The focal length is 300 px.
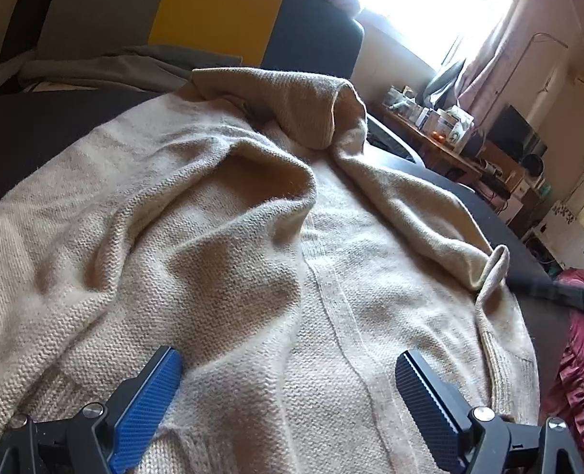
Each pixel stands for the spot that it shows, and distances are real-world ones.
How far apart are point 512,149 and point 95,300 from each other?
9.773 feet

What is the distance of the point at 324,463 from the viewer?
0.096 m

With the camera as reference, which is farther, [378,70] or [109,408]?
[378,70]

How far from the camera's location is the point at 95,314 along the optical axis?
94mm

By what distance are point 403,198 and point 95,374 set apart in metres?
0.315

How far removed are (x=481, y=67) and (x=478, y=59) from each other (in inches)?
2.51

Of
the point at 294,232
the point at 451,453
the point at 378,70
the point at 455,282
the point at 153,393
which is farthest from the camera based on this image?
the point at 378,70

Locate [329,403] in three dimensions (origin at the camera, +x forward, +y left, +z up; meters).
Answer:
(0.119, -0.017, -0.076)

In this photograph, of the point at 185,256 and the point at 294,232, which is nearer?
the point at 185,256

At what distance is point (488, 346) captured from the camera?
200mm

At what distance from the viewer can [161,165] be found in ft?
0.597

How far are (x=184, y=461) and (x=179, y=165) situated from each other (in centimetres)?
17.0

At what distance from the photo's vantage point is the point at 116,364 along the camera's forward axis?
9.1 centimetres

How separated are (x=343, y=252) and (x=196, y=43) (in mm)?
884

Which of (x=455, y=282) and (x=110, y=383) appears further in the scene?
(x=455, y=282)

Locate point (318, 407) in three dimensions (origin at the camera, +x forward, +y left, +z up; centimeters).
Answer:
(11.6, -1.2, -7.6)

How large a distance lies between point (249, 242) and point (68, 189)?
13.6 centimetres

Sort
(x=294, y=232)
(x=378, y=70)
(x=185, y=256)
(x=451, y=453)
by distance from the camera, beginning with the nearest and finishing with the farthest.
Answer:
(x=451, y=453) < (x=185, y=256) < (x=294, y=232) < (x=378, y=70)

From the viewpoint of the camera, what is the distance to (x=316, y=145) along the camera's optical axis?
34.9 cm

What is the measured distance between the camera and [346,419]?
116mm

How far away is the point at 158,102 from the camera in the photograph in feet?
0.990

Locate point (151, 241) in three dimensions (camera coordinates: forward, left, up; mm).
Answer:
(138, 72, -1)

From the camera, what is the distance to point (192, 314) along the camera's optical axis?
12.0 centimetres
